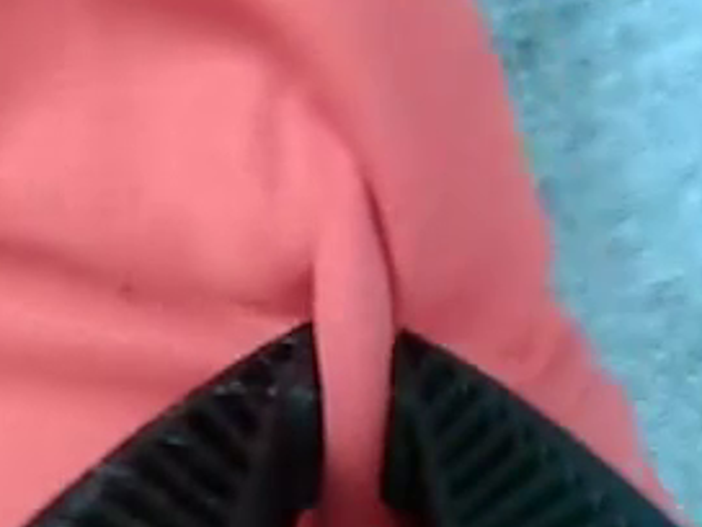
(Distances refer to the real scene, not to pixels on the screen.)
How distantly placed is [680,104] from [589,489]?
7.0 centimetres

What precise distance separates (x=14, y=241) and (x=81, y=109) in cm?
1.8

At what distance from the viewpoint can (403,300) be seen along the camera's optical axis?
0.451ft

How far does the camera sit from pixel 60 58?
0.13m

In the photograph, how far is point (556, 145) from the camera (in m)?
0.16

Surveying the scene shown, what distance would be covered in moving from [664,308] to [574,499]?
0.07 m

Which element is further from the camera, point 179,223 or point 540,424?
point 179,223

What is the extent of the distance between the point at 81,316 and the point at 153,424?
0.03 m

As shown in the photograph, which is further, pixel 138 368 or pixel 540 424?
pixel 138 368

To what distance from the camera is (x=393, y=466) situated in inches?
4.90

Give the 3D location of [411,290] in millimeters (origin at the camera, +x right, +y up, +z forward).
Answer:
(7, -3, 137)

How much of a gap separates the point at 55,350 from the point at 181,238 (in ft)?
0.07

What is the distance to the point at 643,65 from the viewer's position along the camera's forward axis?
0.504 feet

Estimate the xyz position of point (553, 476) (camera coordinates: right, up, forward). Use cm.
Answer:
(1.8, -1.9, 10.6)

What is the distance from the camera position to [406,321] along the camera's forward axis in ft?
0.45

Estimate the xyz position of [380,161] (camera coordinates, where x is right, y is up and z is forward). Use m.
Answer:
(0.003, 0.012, 0.133)

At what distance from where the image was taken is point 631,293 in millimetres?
167

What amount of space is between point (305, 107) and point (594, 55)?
0.142 feet

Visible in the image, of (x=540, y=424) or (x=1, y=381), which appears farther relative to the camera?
(x=1, y=381)

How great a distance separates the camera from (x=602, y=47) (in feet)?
0.50

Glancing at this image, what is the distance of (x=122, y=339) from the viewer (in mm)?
143
